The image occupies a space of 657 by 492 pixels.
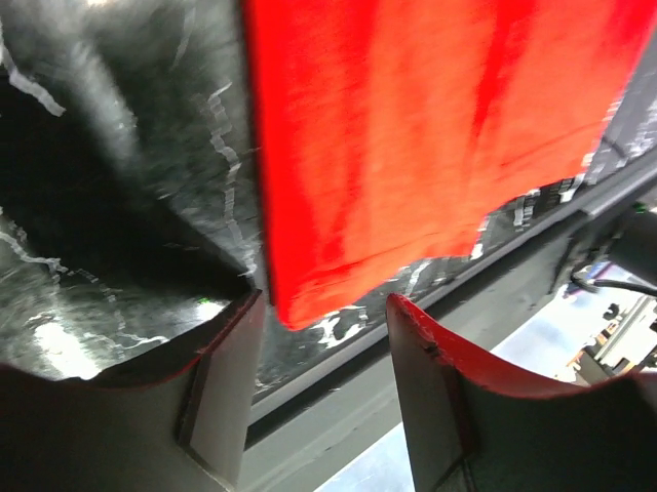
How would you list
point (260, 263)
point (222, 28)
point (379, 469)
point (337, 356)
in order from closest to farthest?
point (222, 28)
point (260, 263)
point (337, 356)
point (379, 469)

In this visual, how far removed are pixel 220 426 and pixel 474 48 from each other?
5.81 inches

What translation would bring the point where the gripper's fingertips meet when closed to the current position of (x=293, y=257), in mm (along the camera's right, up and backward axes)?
(-12, 16, 3)

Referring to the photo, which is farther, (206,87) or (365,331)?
(365,331)

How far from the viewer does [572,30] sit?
176mm

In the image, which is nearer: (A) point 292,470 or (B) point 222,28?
(B) point 222,28

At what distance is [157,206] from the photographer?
10.8cm

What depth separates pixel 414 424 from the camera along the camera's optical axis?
0.339 feet

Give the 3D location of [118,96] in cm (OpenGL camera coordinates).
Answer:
(-4.7, 3.4, -8.8)

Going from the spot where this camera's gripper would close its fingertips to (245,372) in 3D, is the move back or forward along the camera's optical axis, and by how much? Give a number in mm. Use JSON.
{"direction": "back", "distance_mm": 32}

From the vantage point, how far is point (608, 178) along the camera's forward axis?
0.34 m

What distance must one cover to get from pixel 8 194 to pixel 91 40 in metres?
0.04

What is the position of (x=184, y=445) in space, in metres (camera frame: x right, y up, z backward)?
(-0.025, -0.034, -0.069)

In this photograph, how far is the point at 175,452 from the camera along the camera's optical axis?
0.07 m

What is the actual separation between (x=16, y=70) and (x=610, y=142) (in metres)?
0.35

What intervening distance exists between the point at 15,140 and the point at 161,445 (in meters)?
0.07

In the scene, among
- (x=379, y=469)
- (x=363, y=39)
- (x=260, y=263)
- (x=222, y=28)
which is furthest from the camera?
(x=379, y=469)

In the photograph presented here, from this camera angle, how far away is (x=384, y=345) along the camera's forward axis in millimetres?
250

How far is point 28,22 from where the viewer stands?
0.240 feet

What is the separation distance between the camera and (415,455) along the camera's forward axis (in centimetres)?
10.2

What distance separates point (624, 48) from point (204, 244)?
0.24 m

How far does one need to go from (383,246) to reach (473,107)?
6.8cm

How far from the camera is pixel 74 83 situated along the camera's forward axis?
8.2 centimetres

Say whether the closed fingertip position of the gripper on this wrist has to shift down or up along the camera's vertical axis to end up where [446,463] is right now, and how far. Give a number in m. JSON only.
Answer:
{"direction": "down", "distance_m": 0.022}

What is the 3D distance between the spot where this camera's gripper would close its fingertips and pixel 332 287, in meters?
0.02

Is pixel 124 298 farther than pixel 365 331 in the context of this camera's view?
No

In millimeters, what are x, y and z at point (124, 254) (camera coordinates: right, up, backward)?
(-57, -1, -110)
